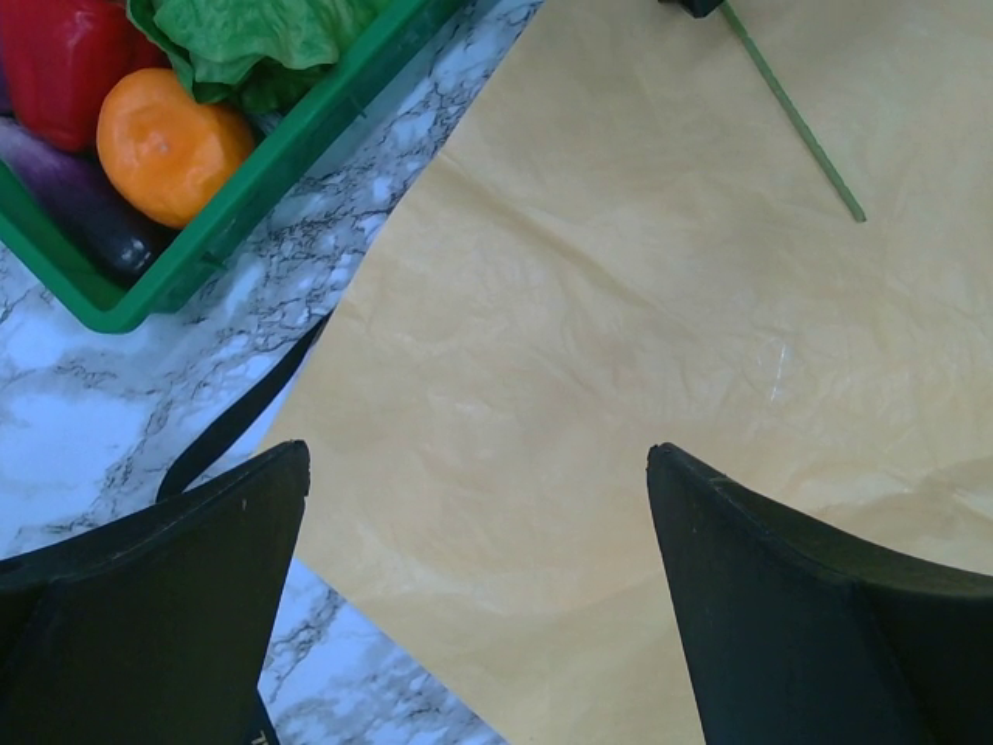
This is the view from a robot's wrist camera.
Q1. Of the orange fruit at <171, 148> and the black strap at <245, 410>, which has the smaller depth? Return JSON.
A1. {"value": "orange fruit"}

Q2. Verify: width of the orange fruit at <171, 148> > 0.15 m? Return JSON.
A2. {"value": false}

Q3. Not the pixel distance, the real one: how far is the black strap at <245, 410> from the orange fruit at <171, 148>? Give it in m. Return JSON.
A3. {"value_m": 0.154}

